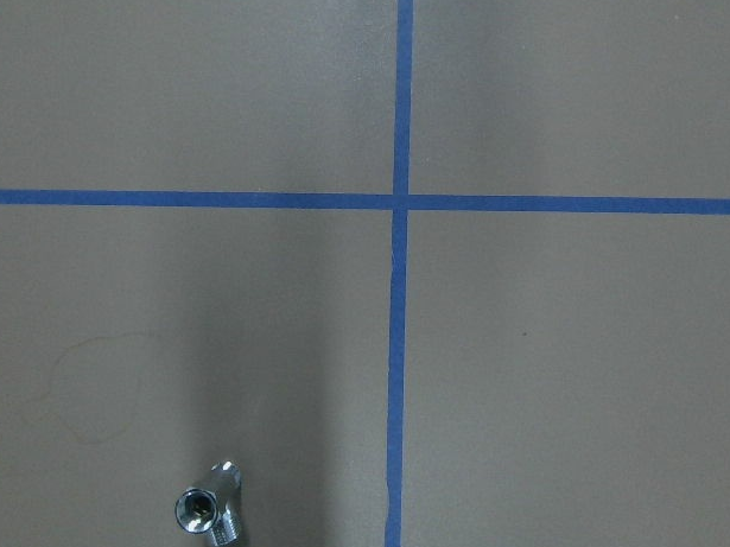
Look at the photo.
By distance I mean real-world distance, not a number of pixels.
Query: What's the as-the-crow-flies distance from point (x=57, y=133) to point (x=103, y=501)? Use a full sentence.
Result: The actual distance between point (x=57, y=133) and point (x=103, y=501) is close to 0.247 m.
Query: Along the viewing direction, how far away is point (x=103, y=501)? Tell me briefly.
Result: Looking through the camera, point (x=103, y=501) is about 0.362 m away.
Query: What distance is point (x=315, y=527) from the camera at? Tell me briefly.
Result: The distance from the camera to point (x=315, y=527) is 0.356 m.
